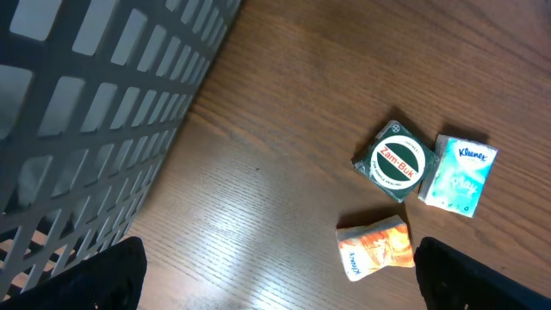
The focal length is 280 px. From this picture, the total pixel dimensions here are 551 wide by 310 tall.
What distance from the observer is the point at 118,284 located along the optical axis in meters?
0.084

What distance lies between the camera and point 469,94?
29.9 centimetres

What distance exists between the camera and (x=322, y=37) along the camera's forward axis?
30.3 cm

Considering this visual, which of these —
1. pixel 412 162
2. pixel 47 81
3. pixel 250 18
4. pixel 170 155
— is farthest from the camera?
pixel 170 155

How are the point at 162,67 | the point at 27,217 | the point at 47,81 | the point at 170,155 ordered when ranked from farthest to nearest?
the point at 170,155 > the point at 162,67 > the point at 27,217 > the point at 47,81

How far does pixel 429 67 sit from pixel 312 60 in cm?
12.6

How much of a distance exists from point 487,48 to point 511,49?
0.079 feet

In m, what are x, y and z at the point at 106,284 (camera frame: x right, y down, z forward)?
(-0.049, 0.037, 0.079)

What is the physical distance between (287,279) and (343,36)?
0.939ft

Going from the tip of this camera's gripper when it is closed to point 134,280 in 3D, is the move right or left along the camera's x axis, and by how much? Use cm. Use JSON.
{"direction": "left", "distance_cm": 4.7}

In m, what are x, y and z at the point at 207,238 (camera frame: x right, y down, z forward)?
(-0.084, 0.100, 0.337)

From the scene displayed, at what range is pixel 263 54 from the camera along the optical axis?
30.9cm

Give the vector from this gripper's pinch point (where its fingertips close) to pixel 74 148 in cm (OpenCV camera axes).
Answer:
(-10.1, -3.7, 4.4)

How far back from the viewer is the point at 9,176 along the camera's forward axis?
0.355 feet

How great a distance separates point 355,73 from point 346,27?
50mm

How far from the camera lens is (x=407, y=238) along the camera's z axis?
28.9 cm

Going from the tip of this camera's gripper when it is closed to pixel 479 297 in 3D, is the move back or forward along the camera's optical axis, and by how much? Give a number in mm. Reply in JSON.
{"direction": "back", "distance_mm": 33}

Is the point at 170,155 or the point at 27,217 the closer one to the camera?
the point at 27,217

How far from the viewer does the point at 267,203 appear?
12.87 inches

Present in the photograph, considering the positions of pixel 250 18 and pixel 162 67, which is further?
pixel 250 18

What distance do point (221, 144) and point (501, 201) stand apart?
32.1 cm

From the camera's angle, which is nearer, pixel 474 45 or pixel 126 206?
pixel 126 206

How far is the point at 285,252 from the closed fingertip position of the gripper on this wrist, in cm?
25.1

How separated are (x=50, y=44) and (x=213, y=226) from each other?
0.268m

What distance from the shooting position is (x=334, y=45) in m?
0.303

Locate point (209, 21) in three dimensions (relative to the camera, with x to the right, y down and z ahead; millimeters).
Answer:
(-56, -112, 231)

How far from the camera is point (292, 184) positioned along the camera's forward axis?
0.322 metres
